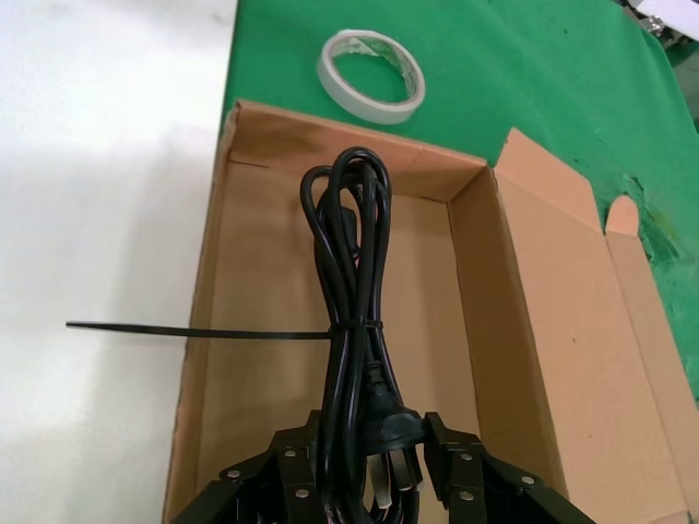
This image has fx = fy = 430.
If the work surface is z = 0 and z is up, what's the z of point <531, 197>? Its height is 1.5 inches.
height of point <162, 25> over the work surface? Its height is 0.0 inches.
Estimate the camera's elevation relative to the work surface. The camera is at 9.3 inches.
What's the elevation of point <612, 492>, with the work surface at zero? It's 1.3 inches up.
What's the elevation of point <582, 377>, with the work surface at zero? Its height is 1.3 inches.
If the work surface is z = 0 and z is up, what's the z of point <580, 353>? Its height is 1.3 inches.
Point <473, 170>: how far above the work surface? Its height is 1.5 inches.
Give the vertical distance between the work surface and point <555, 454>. Its height is 1.8 inches.
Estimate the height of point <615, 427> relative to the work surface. Its height is 1.0 inches.
